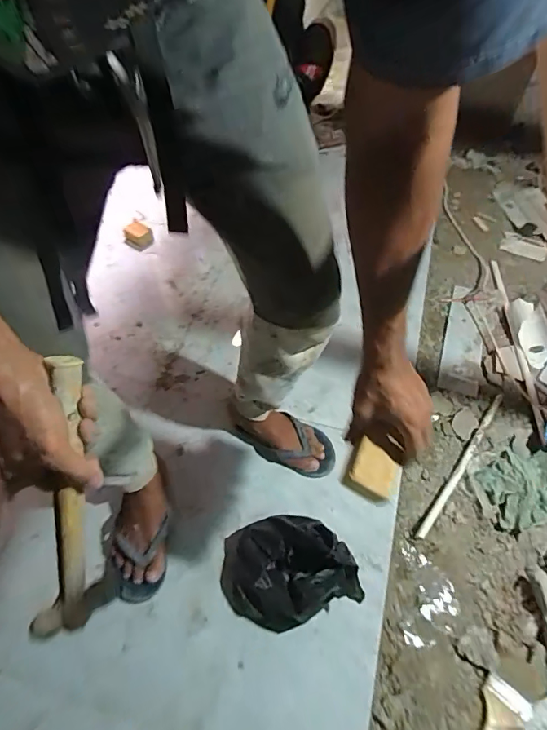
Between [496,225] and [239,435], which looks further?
[496,225]

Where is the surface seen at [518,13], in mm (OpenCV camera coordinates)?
(134, -193, 243)

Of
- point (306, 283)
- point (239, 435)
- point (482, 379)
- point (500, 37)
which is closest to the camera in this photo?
point (500, 37)

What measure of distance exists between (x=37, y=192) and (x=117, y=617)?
735 millimetres

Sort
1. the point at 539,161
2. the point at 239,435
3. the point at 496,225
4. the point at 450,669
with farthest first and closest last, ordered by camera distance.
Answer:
the point at 539,161 → the point at 496,225 → the point at 239,435 → the point at 450,669

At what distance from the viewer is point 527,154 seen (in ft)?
6.108

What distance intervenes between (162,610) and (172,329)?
0.682 metres

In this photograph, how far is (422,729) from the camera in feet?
2.416

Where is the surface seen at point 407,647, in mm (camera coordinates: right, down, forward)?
(239, 502, 804)

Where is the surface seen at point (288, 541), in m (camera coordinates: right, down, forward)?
(0.029, 0.319, 0.821)

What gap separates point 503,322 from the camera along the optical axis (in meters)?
1.262

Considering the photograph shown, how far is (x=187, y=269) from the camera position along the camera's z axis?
4.502ft

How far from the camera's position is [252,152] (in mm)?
486

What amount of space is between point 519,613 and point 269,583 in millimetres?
478

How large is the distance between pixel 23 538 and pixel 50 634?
569mm

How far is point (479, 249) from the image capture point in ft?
4.924

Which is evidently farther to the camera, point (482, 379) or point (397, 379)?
point (482, 379)

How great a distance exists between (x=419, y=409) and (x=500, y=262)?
114.9 centimetres

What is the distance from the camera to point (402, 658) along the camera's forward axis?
2.600 ft

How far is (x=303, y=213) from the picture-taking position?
1.741 ft

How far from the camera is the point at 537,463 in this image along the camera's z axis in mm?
1001

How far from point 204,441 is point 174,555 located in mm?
248

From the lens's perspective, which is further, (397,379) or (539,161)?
(539,161)
